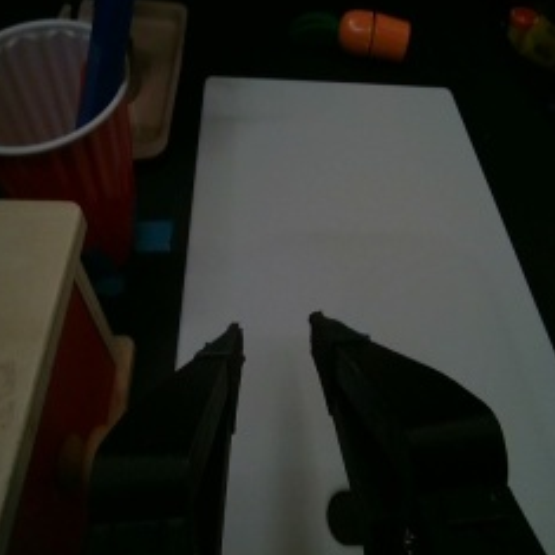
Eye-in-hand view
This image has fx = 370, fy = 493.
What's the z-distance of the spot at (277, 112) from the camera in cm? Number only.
36.4
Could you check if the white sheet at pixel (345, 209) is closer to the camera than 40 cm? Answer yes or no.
yes
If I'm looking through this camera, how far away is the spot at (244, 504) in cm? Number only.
21.3
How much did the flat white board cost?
The photo doesn't show what the board cost, so I can't tell.
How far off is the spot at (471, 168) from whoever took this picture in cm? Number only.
34.8
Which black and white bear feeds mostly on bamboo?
The giant panda
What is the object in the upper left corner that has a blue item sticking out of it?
It is a red plastic cup with a white inside.
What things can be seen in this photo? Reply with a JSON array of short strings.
["white board", "black gripper fingers", "red cup with white interior", "blue object in the cup", "tan tray", "orange object", "red and wooden box-like object", "piece of blue tape"]
